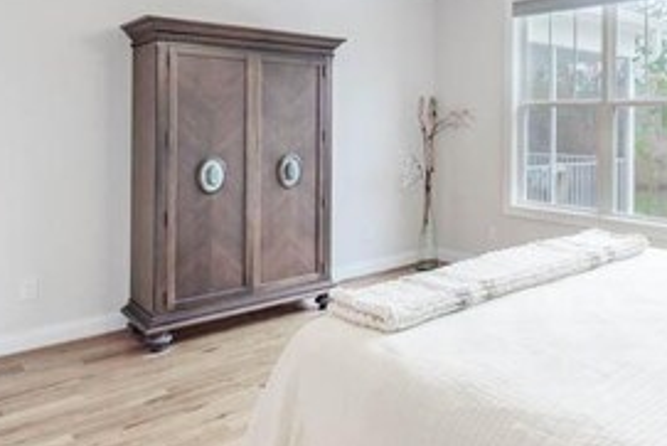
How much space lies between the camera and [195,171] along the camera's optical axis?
3.88 metres

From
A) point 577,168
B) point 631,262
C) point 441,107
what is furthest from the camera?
point 441,107

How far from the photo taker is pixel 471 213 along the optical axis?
5292 mm

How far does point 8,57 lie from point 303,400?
2.88m

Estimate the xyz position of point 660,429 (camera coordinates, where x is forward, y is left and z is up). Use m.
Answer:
(1.21, -0.64, -0.41)

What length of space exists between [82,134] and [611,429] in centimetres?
359

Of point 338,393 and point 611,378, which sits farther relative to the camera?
point 338,393

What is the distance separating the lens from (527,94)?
4.81 metres

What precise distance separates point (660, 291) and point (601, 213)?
2.42 m

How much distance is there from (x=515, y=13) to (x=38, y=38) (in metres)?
3.20

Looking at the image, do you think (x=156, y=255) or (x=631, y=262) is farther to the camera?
(x=156, y=255)

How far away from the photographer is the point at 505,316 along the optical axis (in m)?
1.93

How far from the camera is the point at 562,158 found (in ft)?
15.2

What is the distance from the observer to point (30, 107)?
12.9 ft

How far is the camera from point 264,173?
4113 millimetres

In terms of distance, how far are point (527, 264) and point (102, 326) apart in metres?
2.86

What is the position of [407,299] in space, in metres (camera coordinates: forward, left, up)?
(1.97, -0.24, -0.22)

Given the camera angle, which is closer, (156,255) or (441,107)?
(156,255)

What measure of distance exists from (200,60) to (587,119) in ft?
8.89

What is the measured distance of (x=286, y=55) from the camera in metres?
4.05

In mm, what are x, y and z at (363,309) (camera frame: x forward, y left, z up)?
(1940, -107, -241)

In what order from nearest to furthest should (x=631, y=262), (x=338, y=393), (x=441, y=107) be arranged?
(x=338, y=393) → (x=631, y=262) → (x=441, y=107)

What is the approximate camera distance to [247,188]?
13.3 ft
